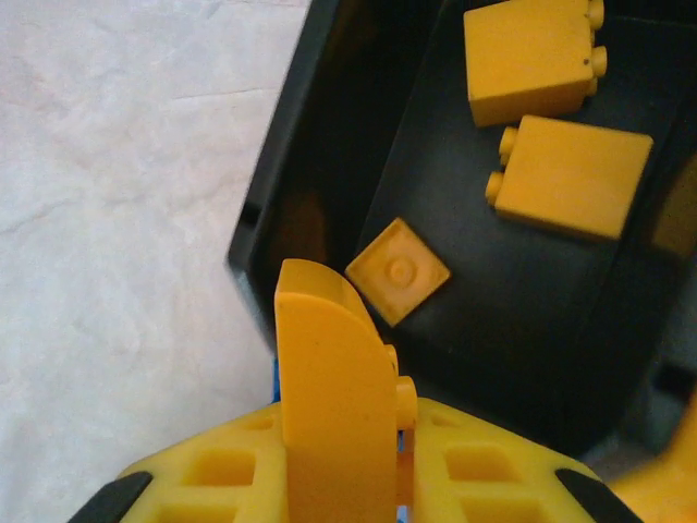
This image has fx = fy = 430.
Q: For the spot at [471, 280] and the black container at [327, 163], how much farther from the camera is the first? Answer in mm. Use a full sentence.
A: Compared with the black container at [327, 163], the spot at [471, 280] is farther from the lens by 31 mm.
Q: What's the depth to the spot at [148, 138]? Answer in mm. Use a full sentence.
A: Looking through the camera, the spot at [148, 138] is about 249 mm away.
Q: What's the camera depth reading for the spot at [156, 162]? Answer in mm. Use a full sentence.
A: By my estimate, the spot at [156, 162] is 247 mm from the camera.
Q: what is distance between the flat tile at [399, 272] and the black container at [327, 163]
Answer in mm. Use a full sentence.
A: A straight line from the flat tile at [399, 272] to the black container at [327, 163] would be 56 mm long.
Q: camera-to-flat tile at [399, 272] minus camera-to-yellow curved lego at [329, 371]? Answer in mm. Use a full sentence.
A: The front-to-back separation from the yellow curved lego at [329, 371] back to the flat tile at [399, 272] is 110 mm.
